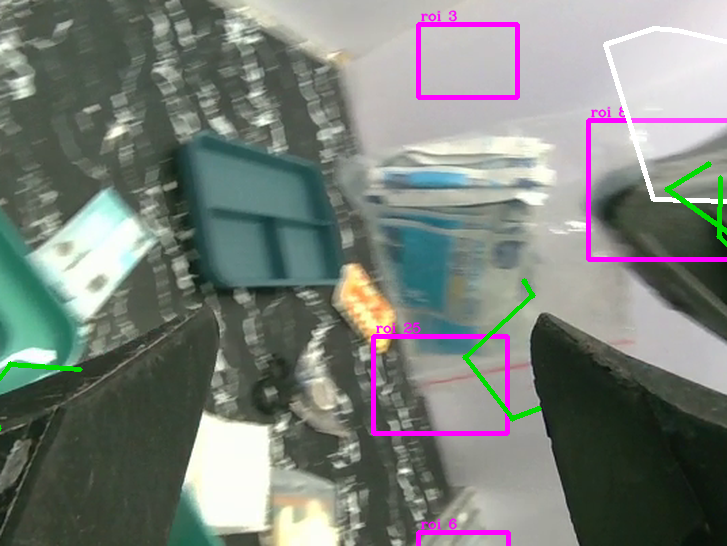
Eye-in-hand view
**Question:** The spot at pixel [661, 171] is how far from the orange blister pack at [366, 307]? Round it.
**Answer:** As the crow flies, the orange blister pack at [366, 307] to the spot at pixel [661, 171] is 58 centimetres.

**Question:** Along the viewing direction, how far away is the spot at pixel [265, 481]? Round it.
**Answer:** The z-distance from the camera to the spot at pixel [265, 481] is 49 centimetres.

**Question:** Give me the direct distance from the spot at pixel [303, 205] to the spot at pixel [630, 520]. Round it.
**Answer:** The straight-line distance between the spot at pixel [303, 205] and the spot at pixel [630, 520] is 61 centimetres.

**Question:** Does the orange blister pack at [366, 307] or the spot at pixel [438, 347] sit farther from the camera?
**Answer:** Between the orange blister pack at [366, 307] and the spot at pixel [438, 347], the one lying at greater depth is the orange blister pack at [366, 307].

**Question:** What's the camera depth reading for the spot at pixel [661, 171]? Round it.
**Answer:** The spot at pixel [661, 171] has a depth from the camera of 15 centimetres.

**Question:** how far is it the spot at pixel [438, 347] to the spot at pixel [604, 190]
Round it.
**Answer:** The real-world distance between the spot at pixel [438, 347] and the spot at pixel [604, 190] is approximately 8 centimetres.

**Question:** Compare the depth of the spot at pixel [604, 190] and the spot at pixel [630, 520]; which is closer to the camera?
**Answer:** Of the two, the spot at pixel [604, 190] and the spot at pixel [630, 520], the one nearest the camera is the spot at pixel [630, 520].

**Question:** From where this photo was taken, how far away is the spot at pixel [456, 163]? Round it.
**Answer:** The spot at pixel [456, 163] is at a depth of 15 centimetres.

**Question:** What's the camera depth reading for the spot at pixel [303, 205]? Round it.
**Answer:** From the lens, the spot at pixel [303, 205] is about 68 centimetres away.

